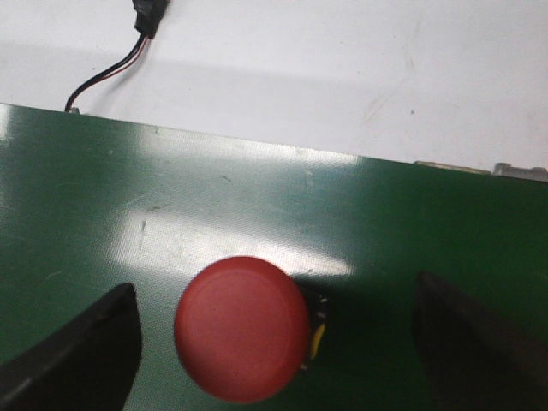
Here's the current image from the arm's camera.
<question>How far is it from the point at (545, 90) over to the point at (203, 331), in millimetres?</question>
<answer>259 millimetres.</answer>
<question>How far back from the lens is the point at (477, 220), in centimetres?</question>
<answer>18.1 centimetres.</answer>
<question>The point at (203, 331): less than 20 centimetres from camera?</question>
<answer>Yes.</answer>
